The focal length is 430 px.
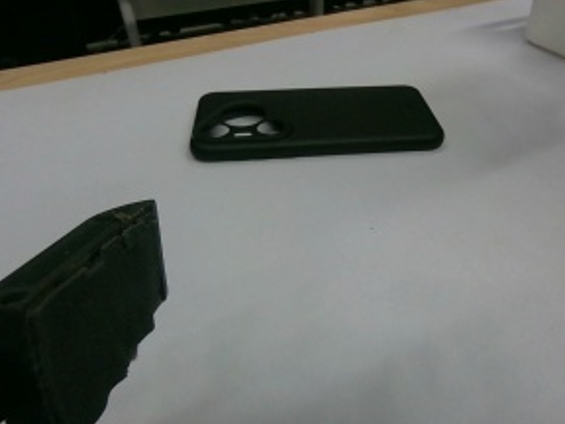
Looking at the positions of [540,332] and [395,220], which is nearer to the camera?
[540,332]

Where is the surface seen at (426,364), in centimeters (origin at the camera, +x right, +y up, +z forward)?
(5.8, -6.1, 16.5)

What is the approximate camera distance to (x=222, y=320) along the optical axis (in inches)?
7.34

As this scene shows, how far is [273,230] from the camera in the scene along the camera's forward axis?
225 mm

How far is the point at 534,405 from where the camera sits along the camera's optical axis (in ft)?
0.489

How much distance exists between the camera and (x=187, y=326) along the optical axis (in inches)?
7.30

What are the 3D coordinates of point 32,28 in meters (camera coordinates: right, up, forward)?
(-0.864, 0.641, 1.575)

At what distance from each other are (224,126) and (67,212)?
0.342ft

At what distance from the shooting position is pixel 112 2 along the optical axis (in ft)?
5.111

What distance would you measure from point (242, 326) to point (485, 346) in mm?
102

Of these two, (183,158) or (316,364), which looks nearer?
(316,364)

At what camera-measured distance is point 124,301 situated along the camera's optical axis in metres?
0.078

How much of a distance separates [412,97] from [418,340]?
0.648 ft

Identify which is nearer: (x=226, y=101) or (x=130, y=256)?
(x=130, y=256)

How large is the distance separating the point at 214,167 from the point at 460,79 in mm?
226

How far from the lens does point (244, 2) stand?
1.692m

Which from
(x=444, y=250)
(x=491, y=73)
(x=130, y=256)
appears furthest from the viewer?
(x=491, y=73)

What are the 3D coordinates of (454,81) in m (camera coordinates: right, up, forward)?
(0.145, 0.111, 0.345)

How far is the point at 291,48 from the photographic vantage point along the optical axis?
1.332 ft

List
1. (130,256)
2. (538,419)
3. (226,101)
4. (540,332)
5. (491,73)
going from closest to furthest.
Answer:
(130,256) < (538,419) < (540,332) < (226,101) < (491,73)

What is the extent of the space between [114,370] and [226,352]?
0.104 m

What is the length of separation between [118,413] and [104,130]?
0.662 feet

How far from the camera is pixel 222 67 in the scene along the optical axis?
37.5 cm
